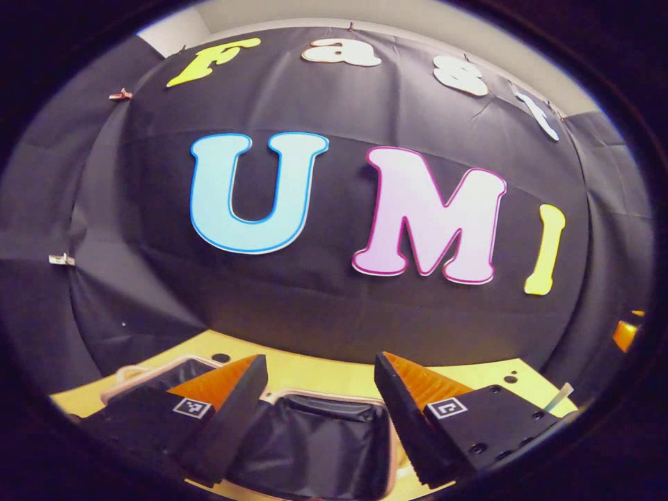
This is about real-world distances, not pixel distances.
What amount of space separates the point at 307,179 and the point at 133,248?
0.569 meters

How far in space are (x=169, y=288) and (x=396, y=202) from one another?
67.8cm

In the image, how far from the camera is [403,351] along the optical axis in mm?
517

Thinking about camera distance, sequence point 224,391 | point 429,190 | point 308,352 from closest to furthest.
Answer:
1. point 224,391
2. point 429,190
3. point 308,352

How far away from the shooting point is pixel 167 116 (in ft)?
1.335

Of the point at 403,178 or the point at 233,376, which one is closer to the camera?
the point at 233,376

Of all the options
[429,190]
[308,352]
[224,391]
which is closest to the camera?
[224,391]

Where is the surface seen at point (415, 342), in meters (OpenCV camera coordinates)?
(0.215, 0.266, 0.505)

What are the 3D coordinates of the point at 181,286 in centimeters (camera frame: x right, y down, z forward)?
(-44.1, 11.7, 53.1)

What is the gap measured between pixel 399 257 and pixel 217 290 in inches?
18.27

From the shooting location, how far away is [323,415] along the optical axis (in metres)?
0.296

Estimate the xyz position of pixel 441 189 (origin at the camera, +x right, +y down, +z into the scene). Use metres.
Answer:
(0.236, -0.151, 0.430)

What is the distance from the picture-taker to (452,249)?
1.452 ft

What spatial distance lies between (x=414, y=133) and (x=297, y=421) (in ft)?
2.372

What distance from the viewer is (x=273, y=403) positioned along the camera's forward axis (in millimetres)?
297

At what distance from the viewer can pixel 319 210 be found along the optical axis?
45.1 centimetres

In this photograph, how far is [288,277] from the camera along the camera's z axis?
48.5 centimetres

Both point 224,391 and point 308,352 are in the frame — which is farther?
point 308,352

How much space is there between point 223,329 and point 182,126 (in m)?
0.688

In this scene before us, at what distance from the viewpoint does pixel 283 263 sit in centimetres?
47.6

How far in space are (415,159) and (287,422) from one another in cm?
64.4

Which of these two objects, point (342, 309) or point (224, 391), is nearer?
point (224, 391)

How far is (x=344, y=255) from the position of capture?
463mm
